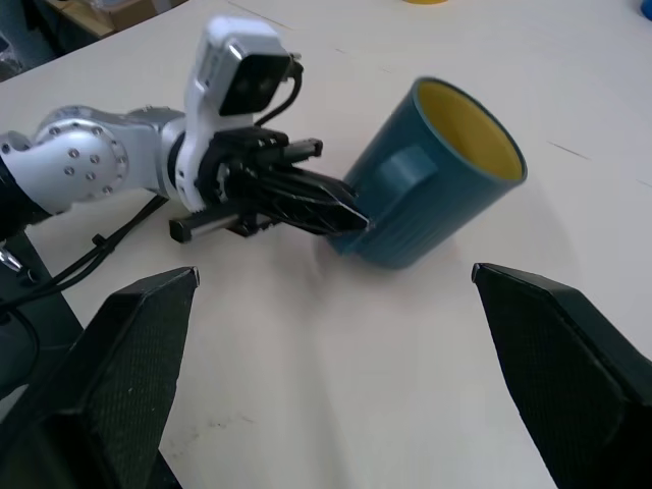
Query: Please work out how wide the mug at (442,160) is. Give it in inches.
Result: 3 inches.
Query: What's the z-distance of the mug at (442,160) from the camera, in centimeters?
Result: 20 centimeters.
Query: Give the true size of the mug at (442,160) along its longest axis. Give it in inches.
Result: 5 inches.
